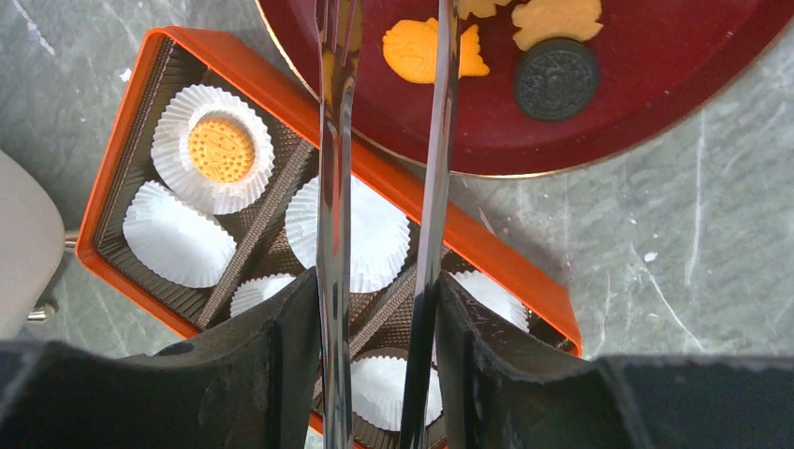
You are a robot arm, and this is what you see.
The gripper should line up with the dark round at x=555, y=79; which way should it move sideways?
right
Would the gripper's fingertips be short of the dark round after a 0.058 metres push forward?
yes
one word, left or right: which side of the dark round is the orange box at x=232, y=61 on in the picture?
left
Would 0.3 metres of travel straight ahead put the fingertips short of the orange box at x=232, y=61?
no
